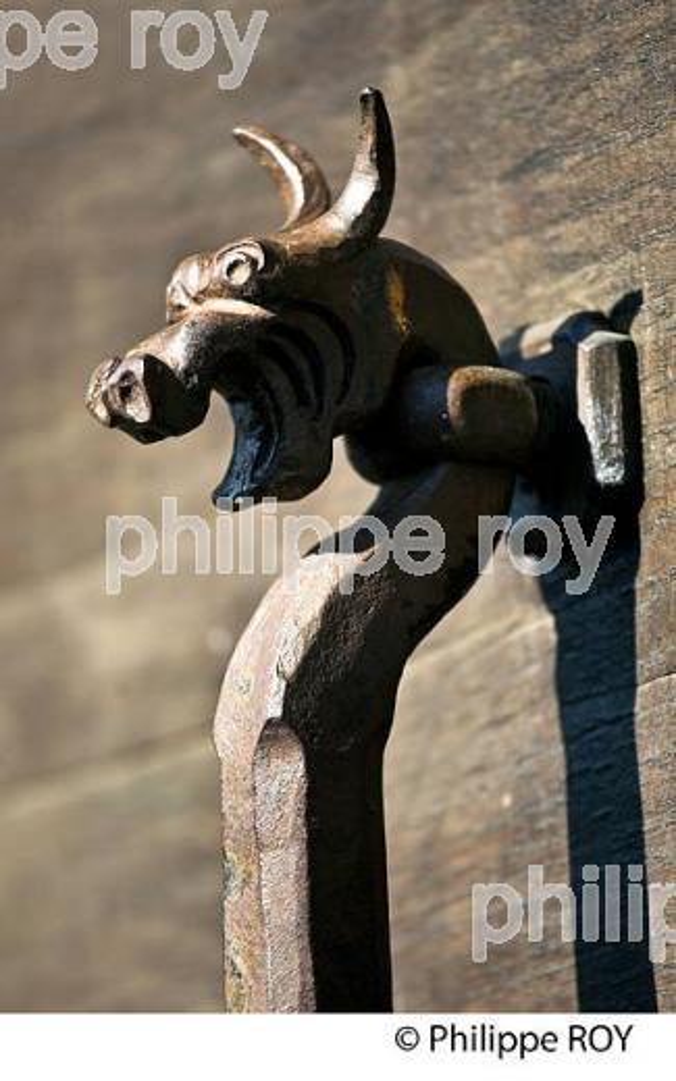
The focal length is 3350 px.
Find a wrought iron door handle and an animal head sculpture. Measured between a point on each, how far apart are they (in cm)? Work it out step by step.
Wrought iron door handle: at (319, 633), depth ≈ 47.5 cm
Animal head sculpture: at (296, 327), depth ≈ 47.9 cm
Difference across the image ≈ 4.4 cm
Depth difference = 47.9 − 47.5 = 0.4 cm
Distance = √(difference across the image² + depth difference²) = √(4.4² + 0.4²) = 4.4 cm
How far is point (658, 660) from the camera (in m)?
0.50
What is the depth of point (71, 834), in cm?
67.3
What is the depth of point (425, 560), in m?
0.49
